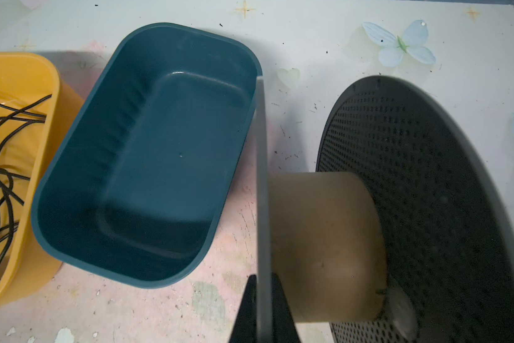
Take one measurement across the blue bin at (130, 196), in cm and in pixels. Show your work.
Actual span ≈ 24.6 cm
Edge pixels: (104, 276), (187, 27)
Apparent span = √((187 − 104)² + (276 − 27)²) = 262 px
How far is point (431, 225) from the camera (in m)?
0.076
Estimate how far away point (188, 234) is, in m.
0.241
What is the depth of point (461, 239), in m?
0.065
